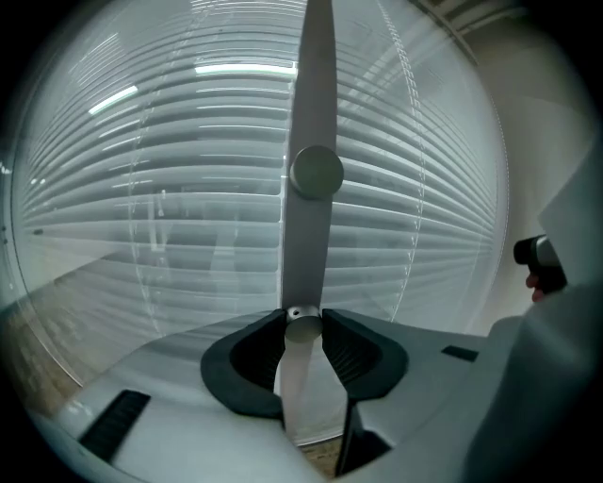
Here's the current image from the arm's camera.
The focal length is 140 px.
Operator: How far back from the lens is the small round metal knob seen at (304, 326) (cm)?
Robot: 10
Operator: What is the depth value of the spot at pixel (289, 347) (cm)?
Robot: 11
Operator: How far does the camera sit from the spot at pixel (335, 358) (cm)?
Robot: 8
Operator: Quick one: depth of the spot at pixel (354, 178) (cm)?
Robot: 14
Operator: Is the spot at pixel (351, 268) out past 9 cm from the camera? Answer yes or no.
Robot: Yes.
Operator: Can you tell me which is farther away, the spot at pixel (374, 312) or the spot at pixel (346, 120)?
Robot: spot at pixel (374, 312)
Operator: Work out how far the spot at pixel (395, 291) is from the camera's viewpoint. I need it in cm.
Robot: 19
